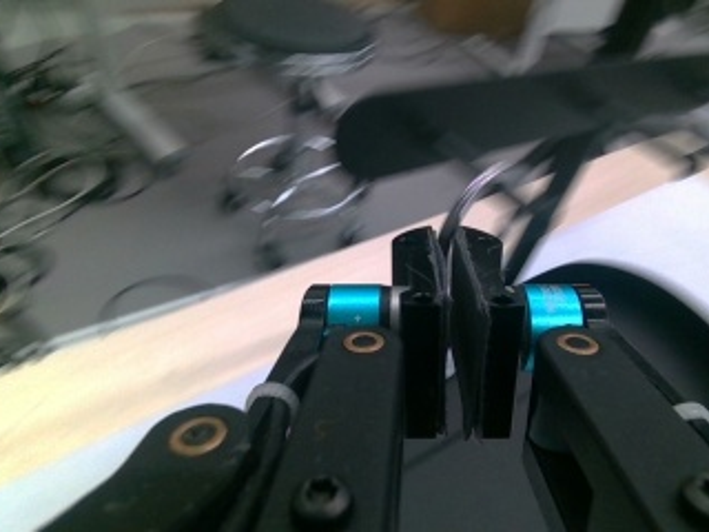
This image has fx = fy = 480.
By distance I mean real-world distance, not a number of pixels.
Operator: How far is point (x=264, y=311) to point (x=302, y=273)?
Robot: Straight line: 0.04 m.
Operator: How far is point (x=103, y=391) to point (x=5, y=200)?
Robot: Straight line: 1.23 m.
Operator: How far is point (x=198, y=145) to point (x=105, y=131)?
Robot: Straight line: 0.26 m.
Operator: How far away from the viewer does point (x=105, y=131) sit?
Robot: 1.48 m or so.
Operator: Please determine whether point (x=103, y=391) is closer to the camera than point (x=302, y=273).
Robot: Yes
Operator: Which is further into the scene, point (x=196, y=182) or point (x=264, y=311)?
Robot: Point (x=196, y=182) is further.
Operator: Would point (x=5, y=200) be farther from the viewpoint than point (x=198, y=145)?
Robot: No
